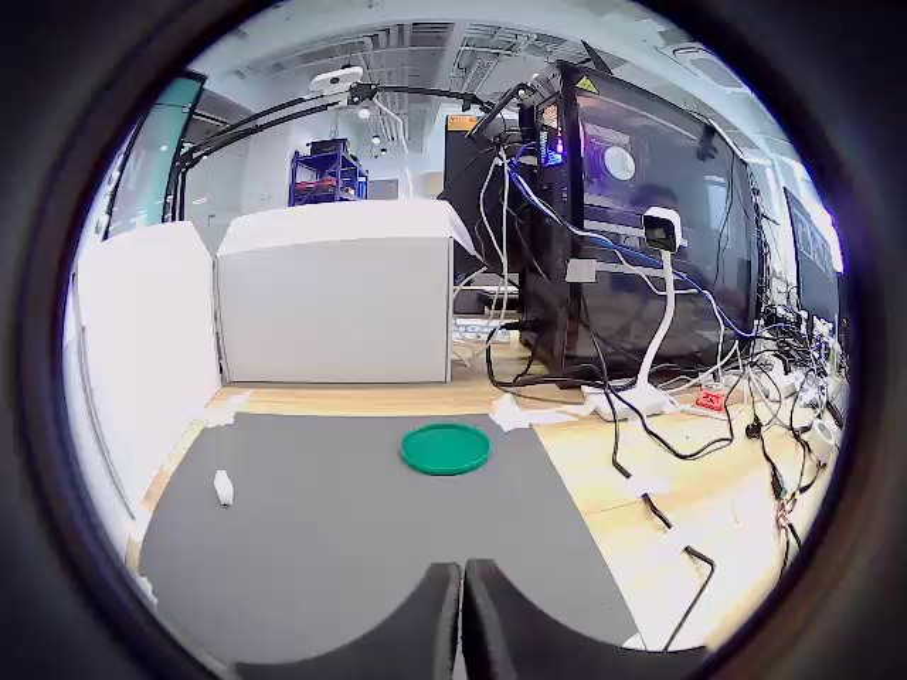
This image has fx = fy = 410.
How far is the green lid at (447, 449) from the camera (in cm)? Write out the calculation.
Physical size ≈ 8.4 cm
Edges: (401, 449), (489, 449)
Size in the image = 489 − 401 = 88 px
Depth = focal length × physical size / size in the image = 410 × 8.4 / 88 = 39.1 cm
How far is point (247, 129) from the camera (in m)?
0.435
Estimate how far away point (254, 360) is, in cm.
50.7
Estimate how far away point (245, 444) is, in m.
0.362
